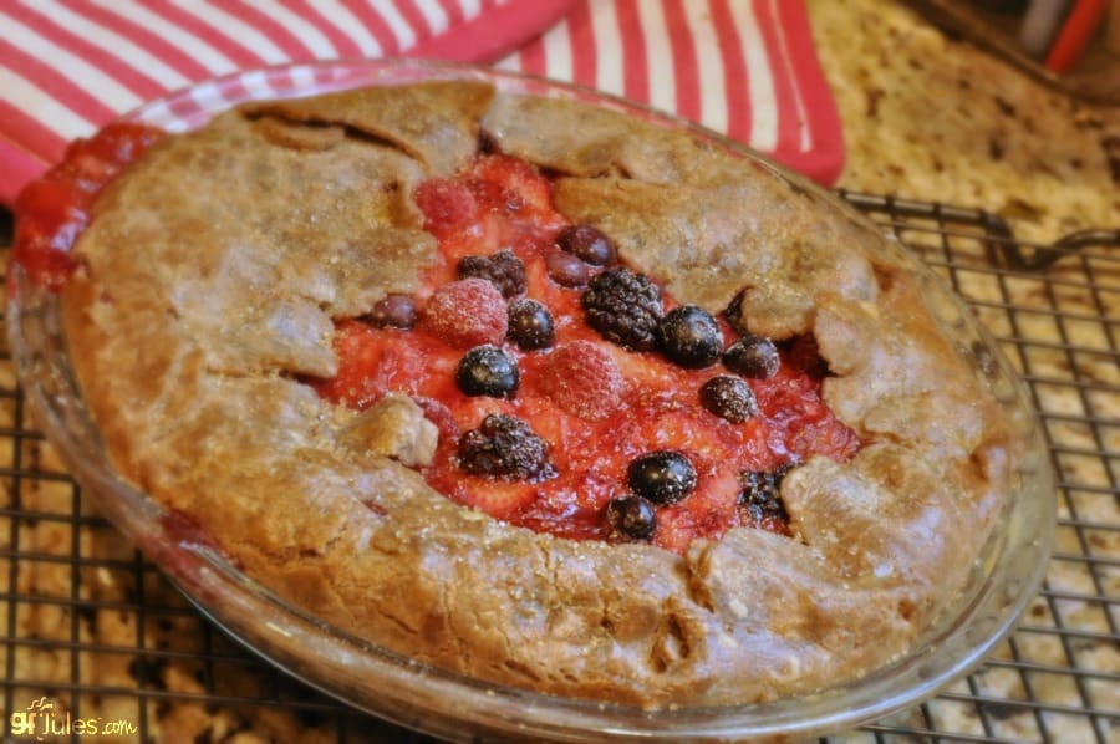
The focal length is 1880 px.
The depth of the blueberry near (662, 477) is 43cm.
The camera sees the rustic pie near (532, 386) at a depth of 45cm.
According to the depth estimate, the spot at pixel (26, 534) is 45cm from the camera.
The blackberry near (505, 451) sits 42cm from the camera.
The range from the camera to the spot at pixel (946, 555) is 44cm.
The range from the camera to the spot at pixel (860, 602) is 42cm.
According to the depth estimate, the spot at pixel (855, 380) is 47cm from the camera.
